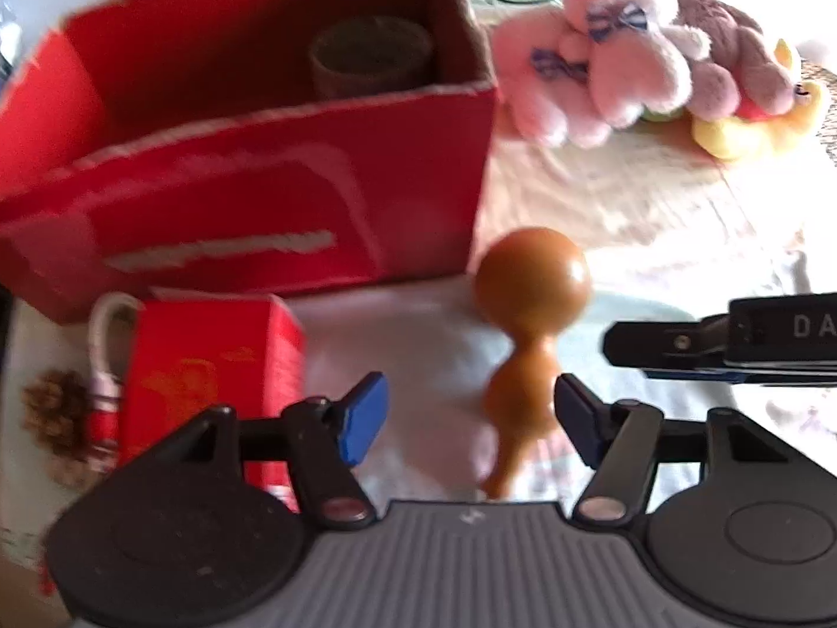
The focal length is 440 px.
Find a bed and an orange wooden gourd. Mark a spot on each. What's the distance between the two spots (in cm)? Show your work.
Bed: pixel (668, 196), depth ~ 29.9 cm
Orange wooden gourd: pixel (530, 331), depth ~ 21.0 cm
Gap in the image plane ~ 14.4 cm
Depth gap = 29.9 - 21.0 = 8.9 cm
Straight-line distance = sqrt(gap in the image plane**2 + depth gap**2) = sqrt(14.4**2 + 8.9**2) = 16.9 cm
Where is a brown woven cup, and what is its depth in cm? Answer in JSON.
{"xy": [371, 55], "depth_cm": 29.2}
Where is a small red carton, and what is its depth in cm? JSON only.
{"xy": [209, 378], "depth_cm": 16.7}
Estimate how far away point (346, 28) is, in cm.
26.8
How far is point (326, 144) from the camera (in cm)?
14.1
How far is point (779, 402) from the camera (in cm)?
22.9
